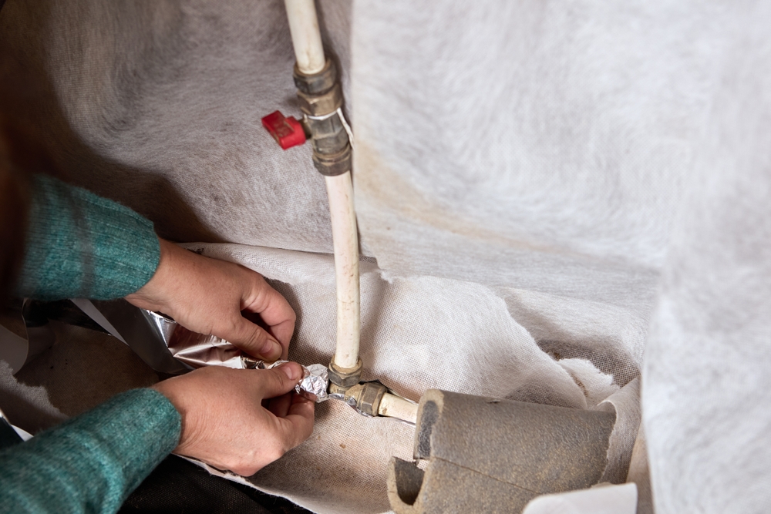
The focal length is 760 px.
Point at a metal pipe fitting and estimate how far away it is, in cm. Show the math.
Location: (324, 119)
Edge pixels: (314, 74), (336, 174)
Span in the image = sqrt((336 - 314)**2 + (174 - 74)**2) = 102 px
Actual span ~ 7.5 cm
Distance from the camera = focal length * actual span / span in the image = 760 * 7.5 / 102 = 55.9 cm
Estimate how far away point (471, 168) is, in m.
0.526
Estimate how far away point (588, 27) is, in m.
0.480
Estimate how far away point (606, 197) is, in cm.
53.2
